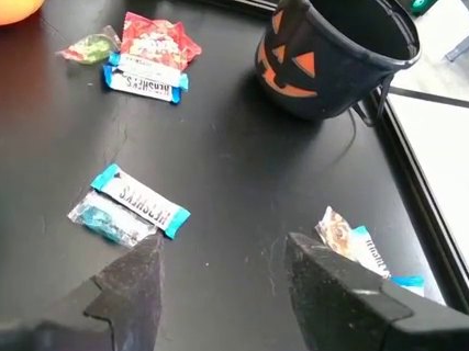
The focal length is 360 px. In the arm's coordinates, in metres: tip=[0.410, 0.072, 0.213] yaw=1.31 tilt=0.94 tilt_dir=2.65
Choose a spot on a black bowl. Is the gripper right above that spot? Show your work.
Black bowl: at (334, 48)
Spot straight below the gripper: (122, 349)
Error right in the image ≈ 0.175 m
Error up in the image ≈ 0.284 m
Image right, in the arm's axes = (cos(yaw), sin(yaw)) = (cos(1.31), sin(1.31)) = (0.258, 0.966)
Image up, in the arm's axes = (-sin(yaw), cos(yaw)) = (-0.966, 0.258)
Move = error right * image right + error up * image up = 0.175 * (0.258, 0.966) + 0.284 * (-0.966, 0.258) = (-0.229, 0.242) m
New position = tip + move = (0.410, 0.072) + (-0.229, 0.242) = (0.181, 0.314) m
Length of the move = sqrt((-0.229)^2 + 0.242^2) = 0.333 m
Lined up (within 0.02 m)? 0.333 >= 0.02, so no
